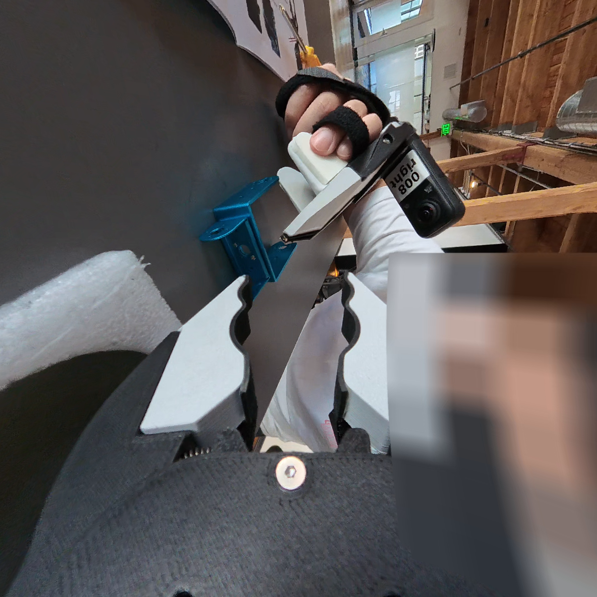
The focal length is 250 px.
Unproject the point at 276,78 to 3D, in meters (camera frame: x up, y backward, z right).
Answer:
(0.209, -0.238, -0.021)

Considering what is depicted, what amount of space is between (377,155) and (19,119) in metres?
0.176

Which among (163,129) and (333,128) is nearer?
(163,129)

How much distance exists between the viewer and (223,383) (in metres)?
0.073

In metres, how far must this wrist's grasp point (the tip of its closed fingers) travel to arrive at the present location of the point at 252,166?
0.103

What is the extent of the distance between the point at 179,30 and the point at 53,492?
7.67 inches

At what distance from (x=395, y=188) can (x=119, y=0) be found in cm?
23.3

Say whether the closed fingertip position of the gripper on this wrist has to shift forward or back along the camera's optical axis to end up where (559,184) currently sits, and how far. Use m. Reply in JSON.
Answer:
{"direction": "forward", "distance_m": 3.007}

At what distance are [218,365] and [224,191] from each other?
12.6 centimetres

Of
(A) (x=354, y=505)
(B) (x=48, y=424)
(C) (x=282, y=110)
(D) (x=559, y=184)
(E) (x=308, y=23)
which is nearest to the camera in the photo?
(A) (x=354, y=505)

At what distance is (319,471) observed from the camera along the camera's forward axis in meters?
0.050

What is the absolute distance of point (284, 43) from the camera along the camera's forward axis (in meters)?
0.253

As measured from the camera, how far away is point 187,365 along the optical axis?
0.259ft

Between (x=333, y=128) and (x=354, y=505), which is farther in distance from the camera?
(x=333, y=128)

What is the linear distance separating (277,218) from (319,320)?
0.173 metres

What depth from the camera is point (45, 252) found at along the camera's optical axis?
0.079m

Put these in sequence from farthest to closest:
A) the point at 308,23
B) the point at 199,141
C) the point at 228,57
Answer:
the point at 308,23
the point at 228,57
the point at 199,141

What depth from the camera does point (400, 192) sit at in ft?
0.838

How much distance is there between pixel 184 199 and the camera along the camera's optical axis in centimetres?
13.1

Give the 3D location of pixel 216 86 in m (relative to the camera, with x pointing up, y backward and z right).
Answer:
(0.132, -0.156, -0.051)

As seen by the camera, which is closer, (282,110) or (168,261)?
(168,261)

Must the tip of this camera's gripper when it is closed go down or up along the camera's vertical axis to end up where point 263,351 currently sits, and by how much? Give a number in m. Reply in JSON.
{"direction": "down", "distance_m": 0.058}

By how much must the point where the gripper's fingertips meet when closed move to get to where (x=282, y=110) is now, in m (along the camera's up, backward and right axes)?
(0.151, -0.068, -0.014)

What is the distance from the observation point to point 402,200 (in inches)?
10.12

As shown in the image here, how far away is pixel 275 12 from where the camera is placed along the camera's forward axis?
234 mm

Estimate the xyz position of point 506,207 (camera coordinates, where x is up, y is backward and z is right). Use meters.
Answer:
(0.747, -2.049, 1.701)

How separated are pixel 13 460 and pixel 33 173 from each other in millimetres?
84
